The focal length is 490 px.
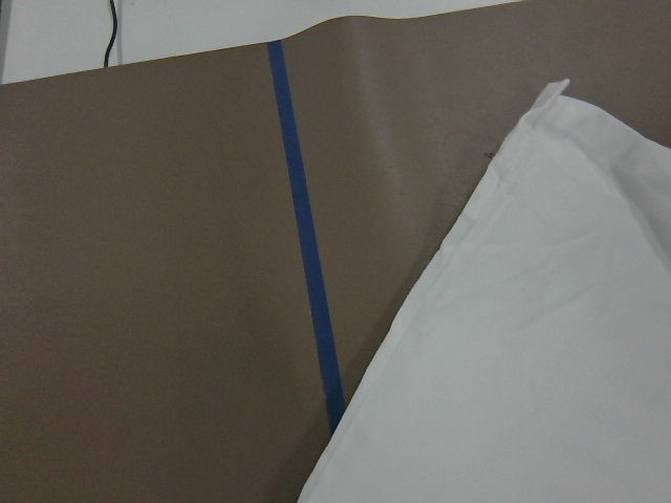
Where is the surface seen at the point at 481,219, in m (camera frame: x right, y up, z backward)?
(0.088, 0.021, -0.296)

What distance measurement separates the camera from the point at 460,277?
0.285 metres

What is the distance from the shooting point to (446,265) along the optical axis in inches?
11.31

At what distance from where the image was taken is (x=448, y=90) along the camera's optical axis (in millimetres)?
328

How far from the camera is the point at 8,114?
0.331 m

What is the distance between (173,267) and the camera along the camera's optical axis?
293 mm

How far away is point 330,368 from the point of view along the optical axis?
0.272 m

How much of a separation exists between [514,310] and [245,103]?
0.711 ft

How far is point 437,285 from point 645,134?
0.173m

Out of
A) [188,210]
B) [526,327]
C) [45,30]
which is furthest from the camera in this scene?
[45,30]

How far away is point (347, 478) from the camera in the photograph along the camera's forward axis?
252 mm

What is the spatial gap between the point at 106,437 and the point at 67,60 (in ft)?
1.251

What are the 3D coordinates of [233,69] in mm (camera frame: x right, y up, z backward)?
(-71, 128, -338)

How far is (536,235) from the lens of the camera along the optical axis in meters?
0.293

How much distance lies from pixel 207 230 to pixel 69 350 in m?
0.103

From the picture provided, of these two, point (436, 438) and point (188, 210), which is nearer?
point (436, 438)

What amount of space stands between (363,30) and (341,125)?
0.078 meters

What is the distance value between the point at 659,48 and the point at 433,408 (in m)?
0.294

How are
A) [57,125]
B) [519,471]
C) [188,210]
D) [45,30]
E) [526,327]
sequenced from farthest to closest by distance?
[45,30]
[57,125]
[188,210]
[526,327]
[519,471]

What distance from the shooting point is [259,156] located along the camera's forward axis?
0.316 meters

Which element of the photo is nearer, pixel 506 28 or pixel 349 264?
pixel 349 264

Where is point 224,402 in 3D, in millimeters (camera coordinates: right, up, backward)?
(-61, -81, -266)

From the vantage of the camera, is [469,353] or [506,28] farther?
[506,28]
